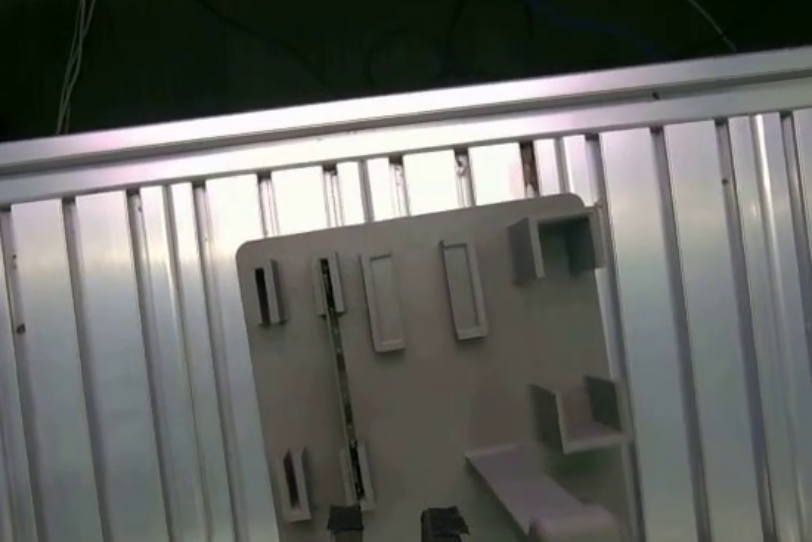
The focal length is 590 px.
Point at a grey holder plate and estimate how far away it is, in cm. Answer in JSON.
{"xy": [487, 406], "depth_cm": 34.2}
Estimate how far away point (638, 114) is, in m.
0.350
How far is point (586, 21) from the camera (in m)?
1.178
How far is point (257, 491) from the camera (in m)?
0.352
